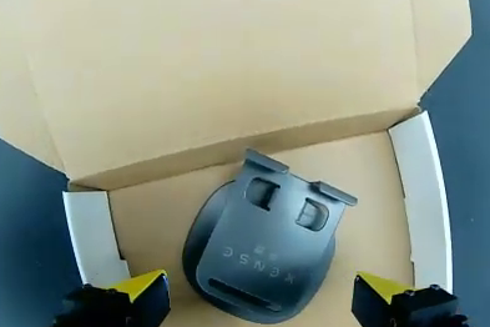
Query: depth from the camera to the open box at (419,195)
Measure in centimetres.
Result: 12.8 centimetres.
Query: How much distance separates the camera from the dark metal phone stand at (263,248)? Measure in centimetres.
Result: 12.6 centimetres.
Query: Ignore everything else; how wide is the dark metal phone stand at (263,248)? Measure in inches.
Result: 3.2 inches.
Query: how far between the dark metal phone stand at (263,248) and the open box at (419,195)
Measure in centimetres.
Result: 9.0 centimetres.
